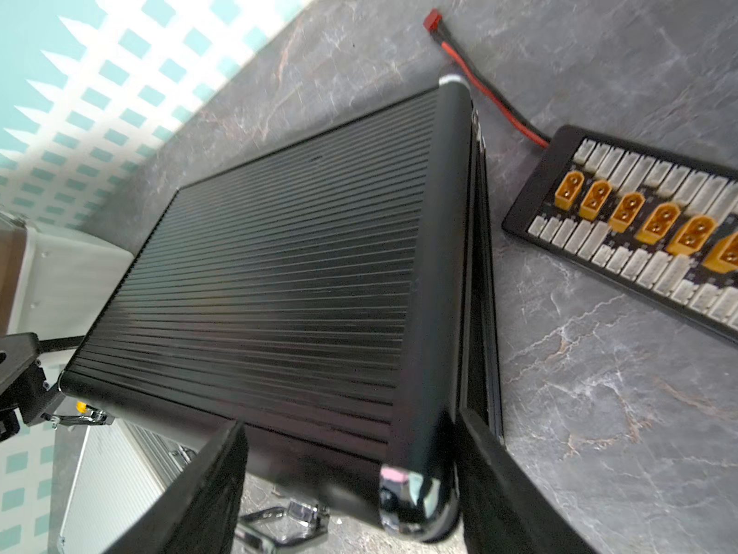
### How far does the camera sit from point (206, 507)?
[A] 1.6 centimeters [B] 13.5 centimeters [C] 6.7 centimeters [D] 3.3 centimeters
[C]

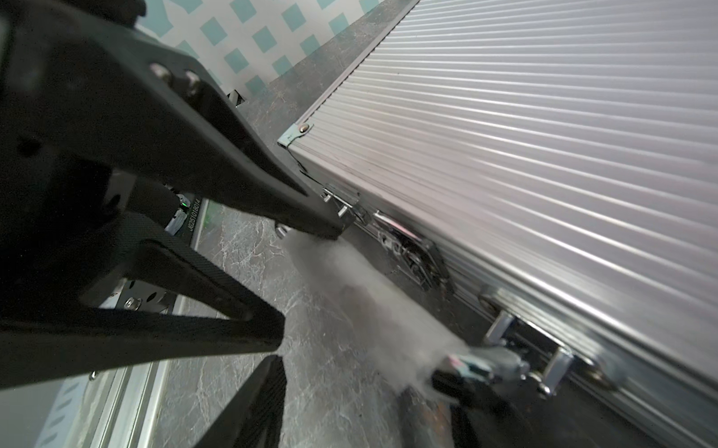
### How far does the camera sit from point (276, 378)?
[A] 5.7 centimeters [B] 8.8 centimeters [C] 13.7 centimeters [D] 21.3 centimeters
[B]

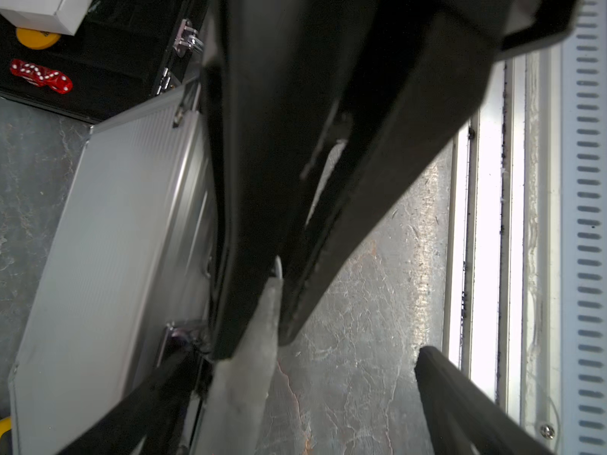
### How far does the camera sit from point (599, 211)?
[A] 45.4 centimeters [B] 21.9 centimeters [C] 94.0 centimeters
[B]

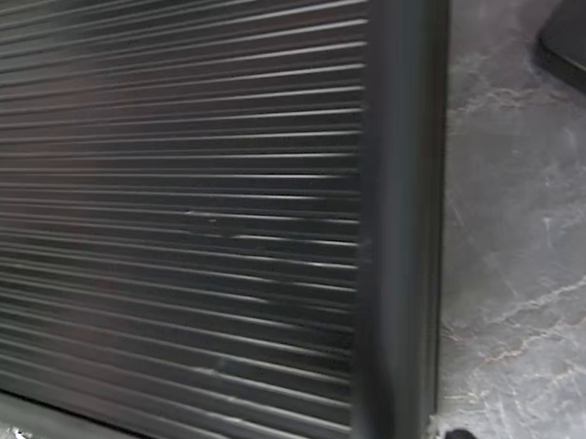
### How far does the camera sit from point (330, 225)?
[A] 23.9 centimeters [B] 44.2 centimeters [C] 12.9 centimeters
[C]

